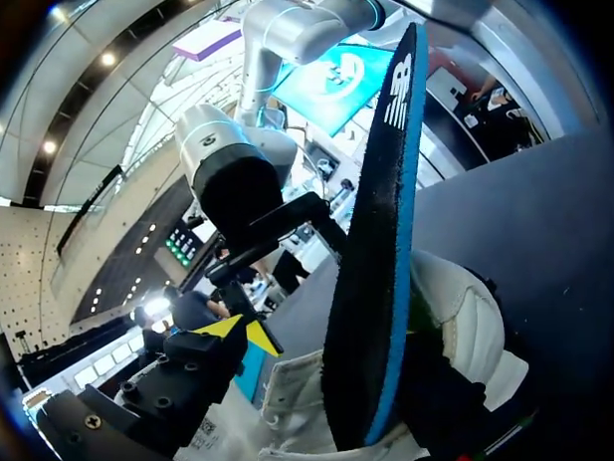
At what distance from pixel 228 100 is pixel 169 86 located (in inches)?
73.31

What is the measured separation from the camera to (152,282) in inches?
206.85

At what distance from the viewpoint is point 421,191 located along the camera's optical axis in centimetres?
49.5

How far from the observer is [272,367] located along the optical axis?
0.408 m

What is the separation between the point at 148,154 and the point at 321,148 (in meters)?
5.016

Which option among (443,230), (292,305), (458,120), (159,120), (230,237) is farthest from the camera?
(159,120)

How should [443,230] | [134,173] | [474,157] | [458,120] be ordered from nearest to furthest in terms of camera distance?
[443,230] → [458,120] → [474,157] → [134,173]

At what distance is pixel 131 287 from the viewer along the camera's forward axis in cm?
515.2

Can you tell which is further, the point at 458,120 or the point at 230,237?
the point at 458,120

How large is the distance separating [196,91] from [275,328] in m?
6.016

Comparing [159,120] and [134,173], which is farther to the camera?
[134,173]

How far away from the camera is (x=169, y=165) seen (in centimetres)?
469.0

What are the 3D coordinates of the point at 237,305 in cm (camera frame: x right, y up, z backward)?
(-6.1, -6.5, -17.0)

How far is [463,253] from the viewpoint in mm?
206

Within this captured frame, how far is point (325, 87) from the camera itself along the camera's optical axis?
1.180m

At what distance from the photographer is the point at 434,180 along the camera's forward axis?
165.2 centimetres

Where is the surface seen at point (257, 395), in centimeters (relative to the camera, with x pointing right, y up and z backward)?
(-10.3, -34.4, -33.1)

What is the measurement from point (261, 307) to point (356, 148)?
3385 mm

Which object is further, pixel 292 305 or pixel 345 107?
pixel 345 107

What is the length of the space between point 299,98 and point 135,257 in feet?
23.060

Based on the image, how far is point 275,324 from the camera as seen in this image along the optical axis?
29.13 inches

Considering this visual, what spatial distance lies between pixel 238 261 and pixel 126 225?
7094 mm

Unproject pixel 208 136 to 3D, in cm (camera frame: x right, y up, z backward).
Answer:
(-11.7, 11.3, -21.4)
